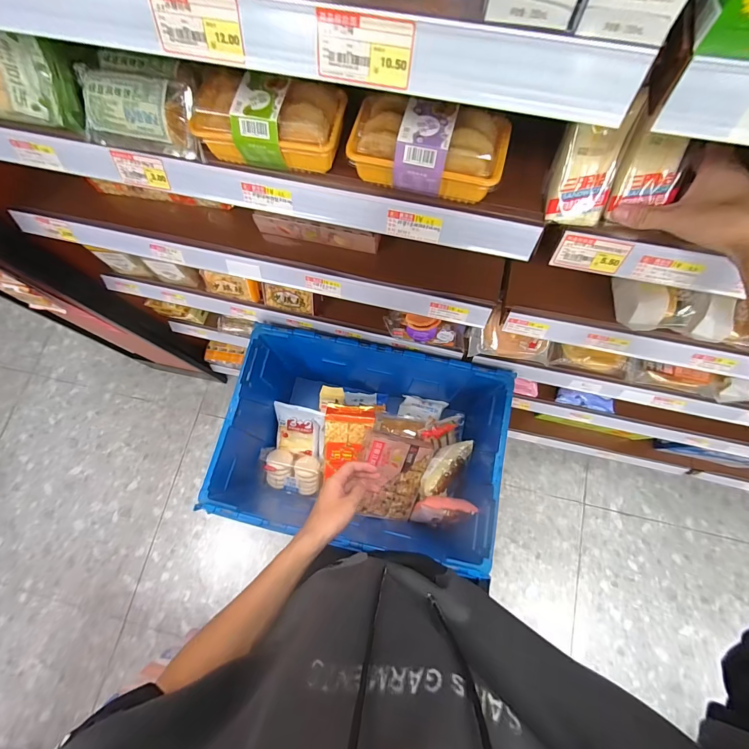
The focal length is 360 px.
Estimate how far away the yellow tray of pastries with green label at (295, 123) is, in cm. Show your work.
Endpoints: (192, 110), (341, 134)
True span ≈ 16.4 cm
Span in the image = √((341 − 192)² + (134 − 110)²) = 151 px
Distance from the camera = focal length × true span / span in the image = 360 × 16.4 / 151 = 39.1 cm
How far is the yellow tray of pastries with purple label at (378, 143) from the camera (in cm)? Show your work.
Endpoints: (350, 131), (504, 165)
True span ≈ 16.3 cm
Span in the image = √((504 − 350)² + (165 − 131)²) = 158 px
Distance from the camera = focal length × true span / span in the image = 360 × 16.3 / 158 = 37.1 cm
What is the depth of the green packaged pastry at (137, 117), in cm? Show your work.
Endpoints: (75, 65), (199, 156)
True span ≈ 17.7 cm
Span in the image = √((199 − 75)² + (156 − 65)²) = 154 px
Distance from the camera = focal length × true span / span in the image = 360 × 17.7 / 154 = 41.4 cm
